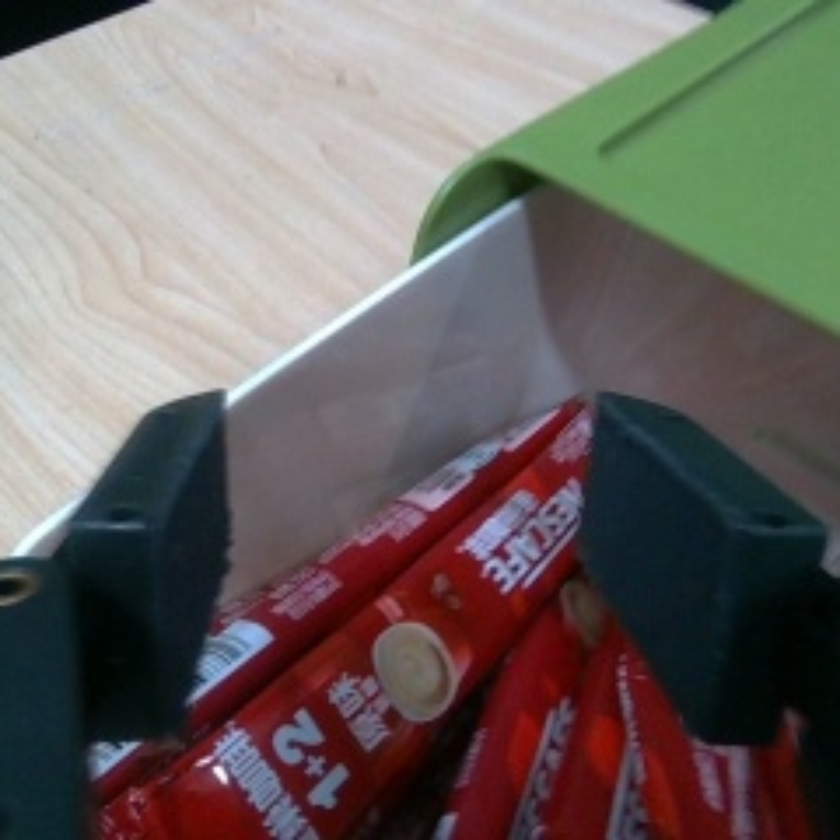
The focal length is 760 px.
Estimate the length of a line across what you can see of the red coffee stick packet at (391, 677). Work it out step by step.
True size ≈ 2.1 cm
Endpoints: (348, 625), (436, 730)
Size in the image = sqrt((436 - 348)^2 + (730 - 625)^2) = 137 px
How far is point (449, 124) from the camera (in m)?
0.365
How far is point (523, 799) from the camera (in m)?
0.116
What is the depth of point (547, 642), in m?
0.136
